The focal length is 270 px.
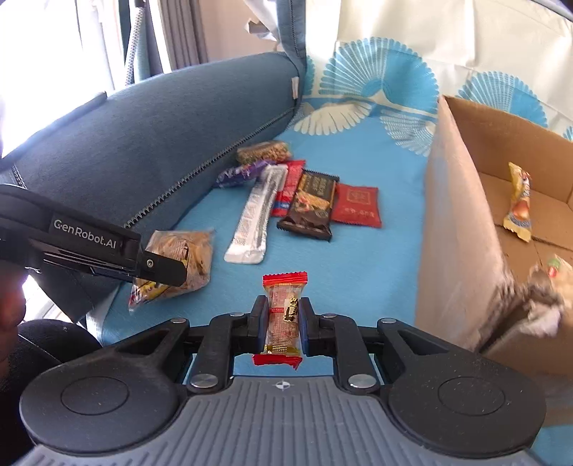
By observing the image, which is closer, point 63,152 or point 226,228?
point 63,152

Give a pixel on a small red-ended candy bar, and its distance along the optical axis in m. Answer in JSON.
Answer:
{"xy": [283, 315], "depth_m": 0.129}

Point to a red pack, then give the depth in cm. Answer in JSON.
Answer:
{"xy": [288, 186], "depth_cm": 34.1}

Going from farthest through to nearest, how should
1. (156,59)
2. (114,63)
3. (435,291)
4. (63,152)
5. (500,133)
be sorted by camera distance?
(114,63) > (156,59) > (500,133) > (63,152) > (435,291)

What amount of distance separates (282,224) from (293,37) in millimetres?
544

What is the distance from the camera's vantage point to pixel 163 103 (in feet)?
0.909

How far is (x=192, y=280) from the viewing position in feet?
0.731

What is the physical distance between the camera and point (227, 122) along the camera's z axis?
374 millimetres

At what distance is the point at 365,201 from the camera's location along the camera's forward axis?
0.305 m

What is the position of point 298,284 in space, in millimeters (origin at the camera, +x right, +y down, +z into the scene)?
(8, 24, 142)

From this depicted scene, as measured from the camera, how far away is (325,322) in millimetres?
95

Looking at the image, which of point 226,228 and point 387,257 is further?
point 226,228

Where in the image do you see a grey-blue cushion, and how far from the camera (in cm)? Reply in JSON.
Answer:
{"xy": [150, 143], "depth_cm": 26.2}

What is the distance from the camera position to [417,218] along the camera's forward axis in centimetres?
29.8

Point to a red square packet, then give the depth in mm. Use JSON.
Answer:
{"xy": [356, 205], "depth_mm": 300}

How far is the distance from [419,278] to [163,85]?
389 millimetres

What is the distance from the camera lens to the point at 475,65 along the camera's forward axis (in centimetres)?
36.8

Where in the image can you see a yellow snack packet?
(517, 202)

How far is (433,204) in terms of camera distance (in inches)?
9.19

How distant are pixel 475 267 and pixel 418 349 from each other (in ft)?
0.155

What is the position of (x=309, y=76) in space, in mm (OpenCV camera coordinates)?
(61, -385, 541)

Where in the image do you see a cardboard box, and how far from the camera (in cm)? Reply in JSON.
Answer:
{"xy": [462, 222], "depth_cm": 12.2}

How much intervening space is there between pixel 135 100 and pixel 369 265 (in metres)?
0.327
